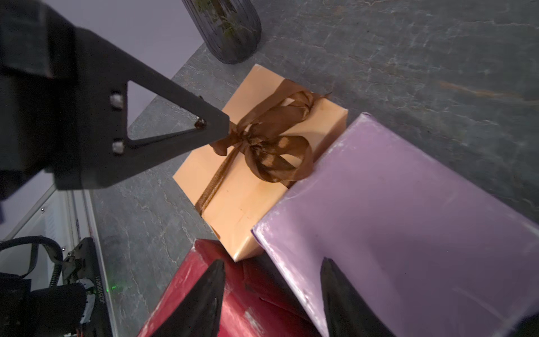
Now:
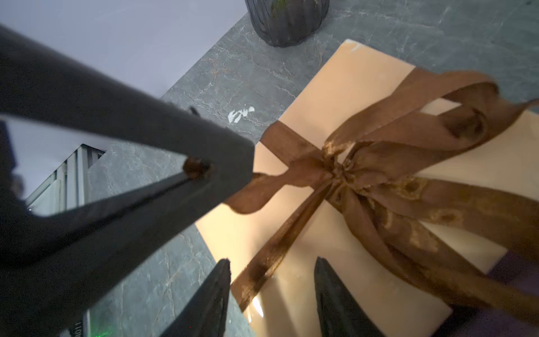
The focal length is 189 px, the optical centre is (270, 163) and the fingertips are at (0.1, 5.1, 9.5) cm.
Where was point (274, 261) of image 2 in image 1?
[216, 185]
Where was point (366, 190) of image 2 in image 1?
[256, 145]
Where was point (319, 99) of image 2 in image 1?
[239, 100]
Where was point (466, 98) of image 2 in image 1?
[296, 97]
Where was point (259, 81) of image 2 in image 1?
[217, 89]
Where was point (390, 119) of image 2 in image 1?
[266, 107]
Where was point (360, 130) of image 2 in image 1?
[254, 116]
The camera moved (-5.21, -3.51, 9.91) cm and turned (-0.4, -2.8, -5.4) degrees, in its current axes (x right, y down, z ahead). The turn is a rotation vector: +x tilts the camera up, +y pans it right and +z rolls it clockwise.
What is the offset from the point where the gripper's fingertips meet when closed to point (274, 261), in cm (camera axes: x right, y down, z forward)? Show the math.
Same point in image 1: (216, 185)
Lens distortion: small
Without the rotation = (216, 185) rotated by (0.4, 2.8, 5.4) degrees = (224, 179)
Disparity in y = 179 − 261 = -82 px
Pixels from centre = 179 − 163 = 16 px
Depth = (focal length × move down − pixels from centre × move ahead) / disparity = (189 × (-3.51) − 16 × 9.91) / (-82) = (-663.39 − 158.56) / (-82) = -821.95 / (-82) = 10.0 cm
Right of the camera ≈ 0.2 cm
Down from the camera ≈ 4.8 cm
From the fingertips = (right, down, depth) − fingertips = (0.2, 4.8, 10.0) − (0.1, 5.1, 9.5) = (0.1, -0.3, 0.5) cm
Is that point where the fingertips would close? maybe
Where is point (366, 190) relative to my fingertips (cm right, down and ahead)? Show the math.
Same point in image 1: (256, 145)
Lens distortion: small
Without the rotation = (256, 145) rotated by (0.4, 2.8, 5.4) degrees = (267, 143)
Disparity in x = 267 − 366 = -99 px
Pixels from centre = 267 − 270 = -3 px
Depth = (focal length × move right − pixels from centre × move ahead) / disparity = (189 × (-5.21) − (-3) × 9.91) / (-99) = (-984.69 − (-29.73)) / (-99) = -954.96 / (-99) = 9.6 cm
Right of the camera = (x − centre x) × depth / focal length = (366 − 270) × 9.6 / 189 = 4.9 cm
Down from the camera = (y − centre y) × depth / focal length = (190 − 163) × 9.6 / 189 = 1.4 cm
From the fingertips = (right, down, depth) − fingertips = (4.9, 1.4, 9.6) − (0.1, 5.1, 9.5) = (4.8, -3.7, 0.1) cm
Is that point where the fingertips would close? no
